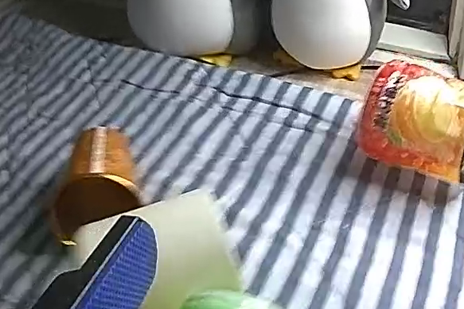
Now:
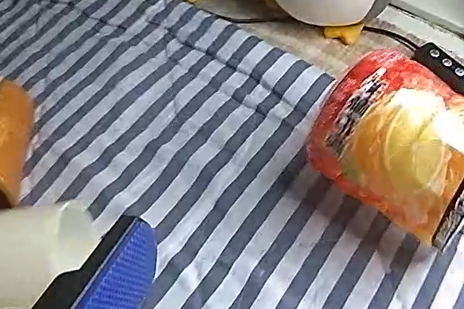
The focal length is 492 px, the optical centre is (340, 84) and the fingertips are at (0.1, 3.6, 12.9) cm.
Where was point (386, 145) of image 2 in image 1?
[414, 114]
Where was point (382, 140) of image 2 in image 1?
[411, 111]
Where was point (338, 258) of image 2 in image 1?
[396, 208]
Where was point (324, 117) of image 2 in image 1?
[369, 105]
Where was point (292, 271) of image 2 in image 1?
[367, 222]
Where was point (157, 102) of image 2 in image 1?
[226, 136]
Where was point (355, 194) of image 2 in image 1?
[397, 161]
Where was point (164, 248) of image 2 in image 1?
[268, 227]
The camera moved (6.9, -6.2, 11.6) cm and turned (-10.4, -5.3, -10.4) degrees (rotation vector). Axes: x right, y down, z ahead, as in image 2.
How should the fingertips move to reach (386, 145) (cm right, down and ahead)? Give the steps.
Match in image 1: (414, 114)
Lens distortion: small
Without the rotation = (414, 114) rotated by (10.4, 5.3, 10.4) degrees = (463, 42)
Shift in y = 42 - 145 = -103 px
Pixels from centre = 42 - 84 = -42 px
Depth = (focal length * move down - pixels from centre * move ahead) / shift = (492 * (-6.2) - (-42) * 11.6) / (-103) = (-3050.4 - (-487.2)) / (-103) = -2563.2 / (-103) = 24.9 cm
Right of the camera = (x - centre x) * depth / focal length = (386 - 340) * 24.9 / 492 = 2.3 cm
Down from the camera = (y - centre y) * depth / focal length = (145 - 84) * 24.9 / 492 = 3.1 cm
Offset = (right, down, depth) - fingertips = (2.3, 3.1, 24.9) - (0.1, 3.6, 12.9) = (2.2, -0.5, 12.0) cm
Would closing now pinch that exact spot? no
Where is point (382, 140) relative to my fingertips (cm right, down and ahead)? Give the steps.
Match in image 1: (411, 111)
Lens distortion: small
Without the rotation = (411, 111) rotated by (10.4, 5.3, 10.4) degrees = (460, 38)
Shift in y = 38 - 140 = -102 px
Pixels from centre = 38 - 84 = -46 px
Depth = (focal length * move down - pixels from centre * move ahead) / shift = (492 * (-6.2) - (-46) * 11.6) / (-102) = (-3050.4 - (-533.6)) / (-102) = -2516.8 / (-102) = 24.7 cm
Right of the camera = (x - centre x) * depth / focal length = (382 - 340) * 24.7 / 492 = 2.1 cm
Down from the camera = (y - centre y) * depth / focal length = (140 - 84) * 24.7 / 492 = 2.8 cm
Offset = (right, down, depth) - fingertips = (2.1, 2.8, 24.7) - (0.1, 3.6, 12.9) = (2.0, -0.8, 11.8) cm
Would closing now pinch that exact spot? no
